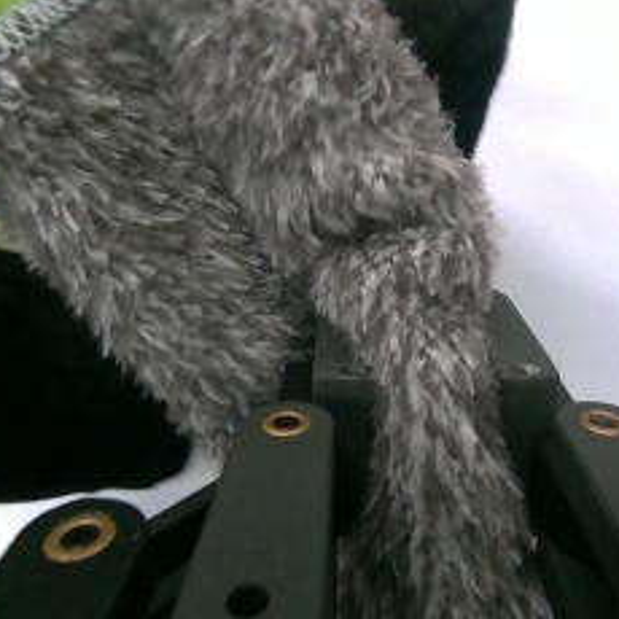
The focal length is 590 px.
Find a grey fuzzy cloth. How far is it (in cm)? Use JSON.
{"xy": [195, 138], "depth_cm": 11.2}
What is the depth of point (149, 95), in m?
0.109
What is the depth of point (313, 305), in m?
0.095
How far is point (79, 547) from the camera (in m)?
0.057
